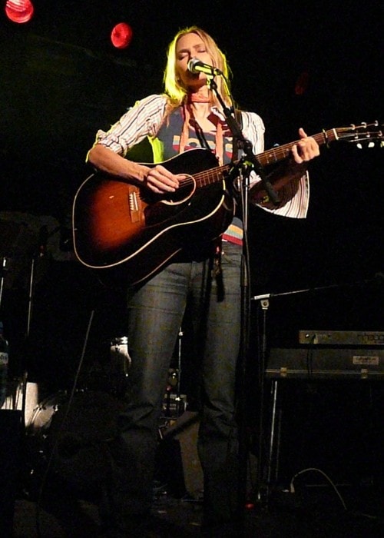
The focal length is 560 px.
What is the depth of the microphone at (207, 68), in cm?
201.6
